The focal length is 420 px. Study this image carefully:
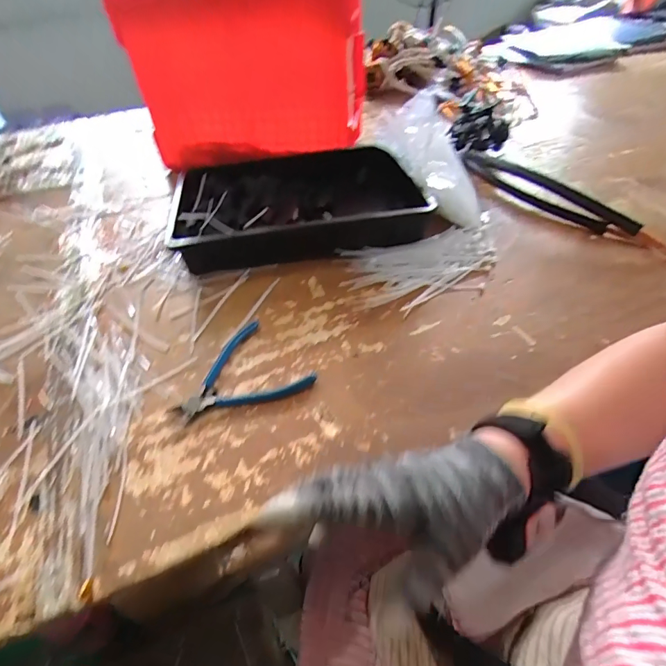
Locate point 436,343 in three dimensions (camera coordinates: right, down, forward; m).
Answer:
(0.118, 0.012, 0.476)

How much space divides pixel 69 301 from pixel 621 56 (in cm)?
154.5

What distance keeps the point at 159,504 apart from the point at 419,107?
0.66m

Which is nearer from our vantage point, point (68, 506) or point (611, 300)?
point (68, 506)

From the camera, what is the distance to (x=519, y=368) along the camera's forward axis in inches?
17.53

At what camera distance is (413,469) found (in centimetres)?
27.1

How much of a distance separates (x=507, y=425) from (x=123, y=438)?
1.152 ft

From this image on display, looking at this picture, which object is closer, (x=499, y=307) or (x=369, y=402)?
(x=369, y=402)

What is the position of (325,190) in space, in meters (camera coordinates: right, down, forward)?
(-0.013, -0.259, 0.759)

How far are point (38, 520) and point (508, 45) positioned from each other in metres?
1.63

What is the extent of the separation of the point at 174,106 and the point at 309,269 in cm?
43.9

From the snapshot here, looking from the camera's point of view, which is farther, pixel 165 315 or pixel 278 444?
pixel 165 315

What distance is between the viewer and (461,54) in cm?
103.6

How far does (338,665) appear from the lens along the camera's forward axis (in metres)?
0.42

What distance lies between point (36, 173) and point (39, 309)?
1.527 feet

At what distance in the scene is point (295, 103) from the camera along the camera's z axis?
0.74 meters

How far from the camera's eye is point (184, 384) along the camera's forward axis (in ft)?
1.50

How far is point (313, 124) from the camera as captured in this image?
77.5 cm

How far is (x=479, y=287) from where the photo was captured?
21.15 inches

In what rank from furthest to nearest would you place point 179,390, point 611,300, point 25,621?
point 611,300
point 179,390
point 25,621

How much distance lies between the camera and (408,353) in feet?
1.54

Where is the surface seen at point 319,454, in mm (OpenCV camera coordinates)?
(-13, 113, 390)

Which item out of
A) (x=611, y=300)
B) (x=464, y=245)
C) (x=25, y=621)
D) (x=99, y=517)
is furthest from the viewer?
(x=464, y=245)
